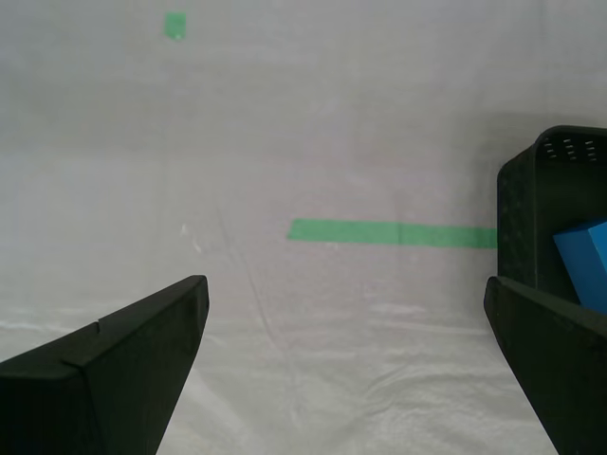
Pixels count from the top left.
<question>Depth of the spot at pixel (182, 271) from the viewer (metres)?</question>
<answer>0.309 m from the camera.</answer>
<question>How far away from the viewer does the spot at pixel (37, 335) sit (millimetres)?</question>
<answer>It's roughly 297 mm from the lens.</answer>
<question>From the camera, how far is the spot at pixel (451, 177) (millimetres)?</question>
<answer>Somewhere near 331 mm.</answer>
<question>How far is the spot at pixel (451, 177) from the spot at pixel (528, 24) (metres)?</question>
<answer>Around 0.173 m, point to point.</answer>
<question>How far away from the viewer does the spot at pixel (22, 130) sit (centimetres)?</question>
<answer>31.7 cm or so.</answer>
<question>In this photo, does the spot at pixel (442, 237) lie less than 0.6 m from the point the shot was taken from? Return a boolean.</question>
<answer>true</answer>
